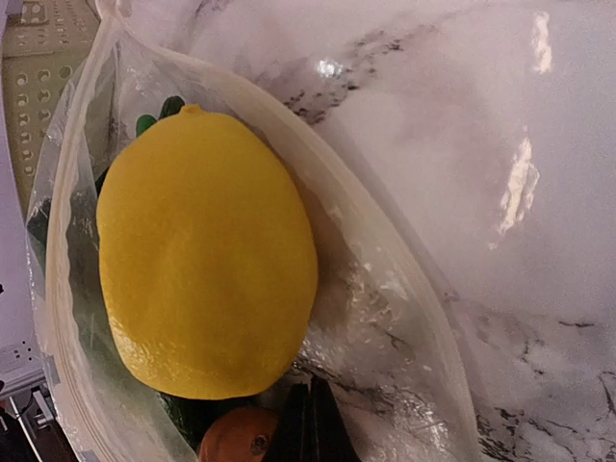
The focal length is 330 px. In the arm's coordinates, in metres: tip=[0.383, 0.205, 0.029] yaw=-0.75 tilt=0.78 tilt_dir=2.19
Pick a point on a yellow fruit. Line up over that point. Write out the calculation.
Yellow fruit: at (208, 255)
Going straight down, the gripper lands at: (341, 367)
Gap right in the picture ~ -0.008 m
Gap up in the picture ~ 0.051 m
Picture right, in the arm's axes = (cos(yaw), sin(yaw)) = (cos(-0.75), sin(-0.75)) = (0.732, -0.682)
Picture up, in the arm's axes = (-sin(yaw), cos(yaw)) = (0.682, 0.732)
Move = gap right * picture right + gap up * picture up = -0.008 * (0.732, -0.682) + 0.051 * (0.682, 0.732) = (0.029, 0.043) m
Target = tip + move = (0.383, 0.205) + (0.029, 0.043) = (0.412, 0.248) m
Length of the move = sqrt(0.029**2 + 0.043**2) = 0.052 m
Lined up to begin with (within 0.02 m)? 0.052 >= 0.02, so no
